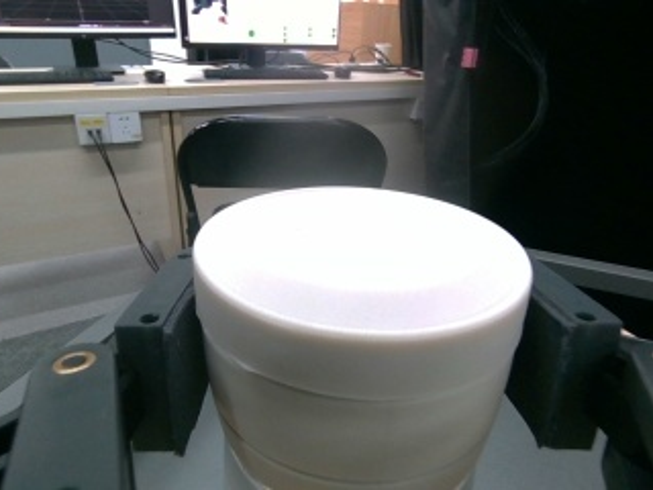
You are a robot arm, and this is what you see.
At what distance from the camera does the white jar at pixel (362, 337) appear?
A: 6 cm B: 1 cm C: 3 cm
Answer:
A
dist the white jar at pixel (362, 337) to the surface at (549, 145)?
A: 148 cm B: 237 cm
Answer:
A
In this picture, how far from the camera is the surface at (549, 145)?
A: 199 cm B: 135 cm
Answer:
B
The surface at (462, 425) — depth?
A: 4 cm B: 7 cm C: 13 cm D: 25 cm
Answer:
B
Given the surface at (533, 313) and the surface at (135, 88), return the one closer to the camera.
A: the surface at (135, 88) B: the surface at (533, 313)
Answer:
B
